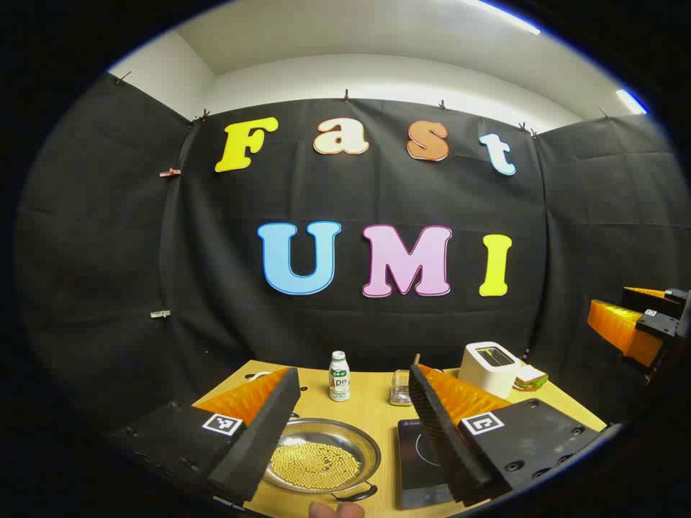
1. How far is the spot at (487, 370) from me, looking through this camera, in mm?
The camera is 455 mm from the spot at (487, 370).
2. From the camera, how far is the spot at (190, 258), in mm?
Close to 857 mm.
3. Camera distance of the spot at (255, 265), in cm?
86.7 cm.
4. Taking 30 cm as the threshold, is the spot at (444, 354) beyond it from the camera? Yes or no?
Yes.
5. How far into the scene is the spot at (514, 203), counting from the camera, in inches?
I'd say 33.1 in.
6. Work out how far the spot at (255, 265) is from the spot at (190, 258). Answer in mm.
I'd say 334 mm.
